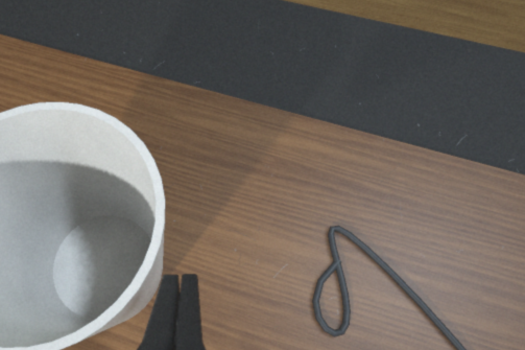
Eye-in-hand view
Q1. Would the hand remain short of the cup at [34, 231] following a 4 centimetres forward move along its axis? Return a boolean.
A1. True

Q2. Would the hand remain short of pixel [144, 92] following a 9.3 centimetres forward move along its axis? Return a boolean.
A2. True

Q3. Would the hand remain short of pixel [152, 110] following a 9 centimetres forward move along its axis? Return a boolean.
A3. True

Q4. how to center the jaws on pixel [152, 110]? left or right, up or down, how much
Round it.
A4. Jog 3 centimetres left and 3 centimetres up.

